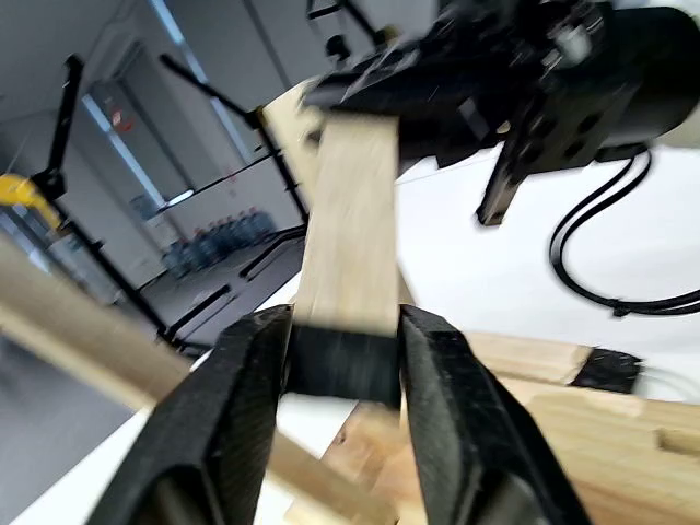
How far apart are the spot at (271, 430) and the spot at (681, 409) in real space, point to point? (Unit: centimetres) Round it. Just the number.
21
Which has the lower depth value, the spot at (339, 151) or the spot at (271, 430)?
spot at (271, 430)
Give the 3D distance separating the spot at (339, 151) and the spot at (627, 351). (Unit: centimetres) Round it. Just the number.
24
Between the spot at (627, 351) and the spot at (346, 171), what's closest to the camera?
spot at (346, 171)
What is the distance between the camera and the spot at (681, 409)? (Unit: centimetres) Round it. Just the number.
16
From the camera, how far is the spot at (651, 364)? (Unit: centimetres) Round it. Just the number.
21
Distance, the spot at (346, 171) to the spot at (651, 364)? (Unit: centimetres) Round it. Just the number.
24
